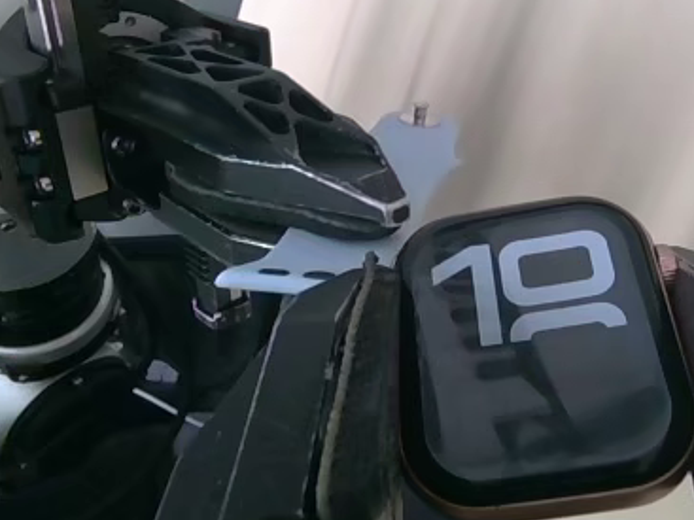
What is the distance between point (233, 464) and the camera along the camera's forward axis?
0.210 feet

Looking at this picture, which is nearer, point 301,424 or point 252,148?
point 301,424

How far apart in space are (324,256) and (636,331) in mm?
49

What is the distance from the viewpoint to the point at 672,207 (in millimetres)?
167

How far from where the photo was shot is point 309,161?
0.119 meters

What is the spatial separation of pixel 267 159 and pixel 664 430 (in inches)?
2.77

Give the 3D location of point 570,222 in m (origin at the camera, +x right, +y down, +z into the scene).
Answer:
(0.029, -0.005, 0.096)

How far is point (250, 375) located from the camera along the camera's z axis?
0.241ft

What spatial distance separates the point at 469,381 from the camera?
0.085 metres

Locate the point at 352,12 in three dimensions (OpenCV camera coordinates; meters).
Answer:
(0.003, -0.136, 0.404)

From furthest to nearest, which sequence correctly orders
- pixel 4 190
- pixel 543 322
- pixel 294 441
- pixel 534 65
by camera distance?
1. pixel 534 65
2. pixel 4 190
3. pixel 543 322
4. pixel 294 441

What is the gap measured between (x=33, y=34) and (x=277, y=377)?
104mm

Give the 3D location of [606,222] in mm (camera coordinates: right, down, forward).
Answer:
(34, -5, 94)

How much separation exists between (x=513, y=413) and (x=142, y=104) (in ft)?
0.298

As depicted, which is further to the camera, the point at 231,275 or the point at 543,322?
the point at 231,275

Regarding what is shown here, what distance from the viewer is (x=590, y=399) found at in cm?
7.9

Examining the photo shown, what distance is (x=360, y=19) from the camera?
1.277 ft

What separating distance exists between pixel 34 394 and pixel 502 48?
226mm

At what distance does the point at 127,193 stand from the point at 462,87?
0.523ft

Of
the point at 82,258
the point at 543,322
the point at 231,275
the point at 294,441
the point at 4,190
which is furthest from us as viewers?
the point at 82,258

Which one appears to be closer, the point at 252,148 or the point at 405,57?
the point at 252,148

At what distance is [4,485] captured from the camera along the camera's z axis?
308 mm

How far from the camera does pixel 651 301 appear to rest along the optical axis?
8.5 cm
